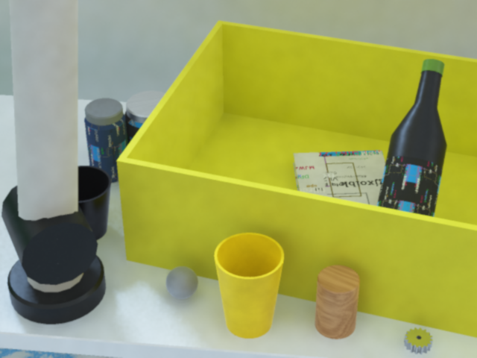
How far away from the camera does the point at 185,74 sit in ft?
4.632

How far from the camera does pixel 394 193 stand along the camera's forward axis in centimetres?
126.4

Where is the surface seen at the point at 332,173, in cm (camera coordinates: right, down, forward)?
(14.1, -0.8, 146.5)

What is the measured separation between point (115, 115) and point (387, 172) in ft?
1.338

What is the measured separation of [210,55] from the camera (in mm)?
1507

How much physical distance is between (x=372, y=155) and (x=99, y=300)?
0.494 metres

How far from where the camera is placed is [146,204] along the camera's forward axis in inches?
49.98

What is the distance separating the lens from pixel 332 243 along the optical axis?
1.208 meters

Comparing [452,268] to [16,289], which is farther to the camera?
[16,289]

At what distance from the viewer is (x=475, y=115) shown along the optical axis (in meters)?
1.488

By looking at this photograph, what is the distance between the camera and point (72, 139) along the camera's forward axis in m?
1.132

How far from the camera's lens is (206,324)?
1.244 metres

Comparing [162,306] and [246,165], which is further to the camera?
[246,165]

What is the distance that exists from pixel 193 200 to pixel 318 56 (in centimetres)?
39.6

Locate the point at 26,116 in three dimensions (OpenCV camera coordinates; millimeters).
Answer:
(-240, -70, 1096)

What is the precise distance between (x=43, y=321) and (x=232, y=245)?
10.32 inches

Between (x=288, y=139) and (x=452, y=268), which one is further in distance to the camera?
(x=288, y=139)
